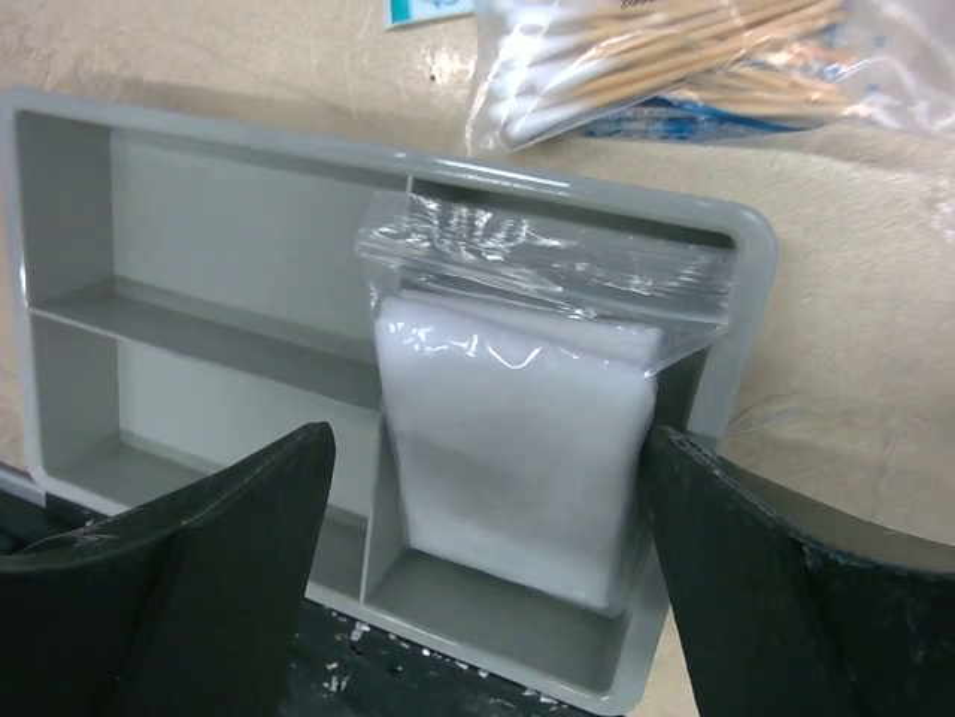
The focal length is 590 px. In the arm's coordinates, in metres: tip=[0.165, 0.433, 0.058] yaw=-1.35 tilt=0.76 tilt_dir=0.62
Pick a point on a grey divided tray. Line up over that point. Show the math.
Grey divided tray: at (194, 317)
Going straight down, the gripper lands at: (483, 438)
Offset right in the image: about -0.132 m
Offset up in the image: about 0.023 m
Image right, in the arm's axes = (cos(yaw), sin(yaw)) = (cos(-1.35), sin(-1.35)) = (0.219, -0.976)
Image up, in the arm's axes = (-sin(yaw), cos(yaw)) = (0.976, 0.219)
Move = offset right * image right + offset up * image up = -0.132 * (0.219, -0.976) + 0.023 * (0.976, 0.219) = (-0.006, 0.134) m
Target = tip + move = (0.165, 0.433) + (-0.006, 0.134) = (0.159, 0.567) m
Length of the move = sqrt((-0.006)^2 + 0.134^2) = 0.134 m
Lined up already (within 0.02 m)? 0.134 >= 0.02, so no
